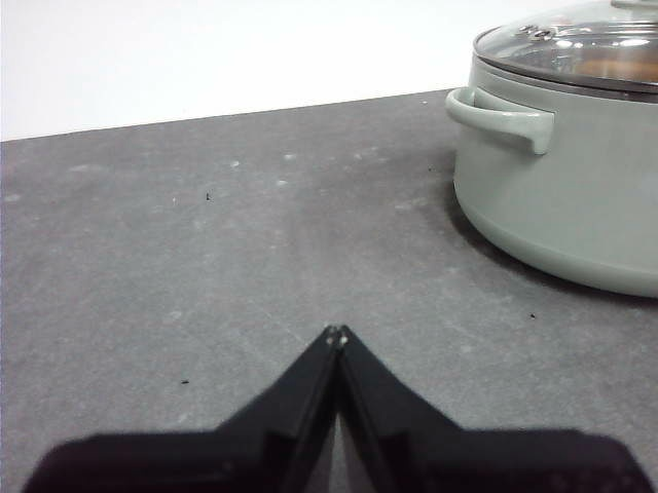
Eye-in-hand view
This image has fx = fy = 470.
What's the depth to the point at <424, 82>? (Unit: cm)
76.0 cm

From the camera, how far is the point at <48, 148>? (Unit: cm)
63.2 cm

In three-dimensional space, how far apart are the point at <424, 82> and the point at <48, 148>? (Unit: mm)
561 mm

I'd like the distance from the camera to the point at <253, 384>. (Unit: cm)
27.1 cm

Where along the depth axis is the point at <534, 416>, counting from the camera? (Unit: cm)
24.1 cm

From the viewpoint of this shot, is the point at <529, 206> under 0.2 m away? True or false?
false

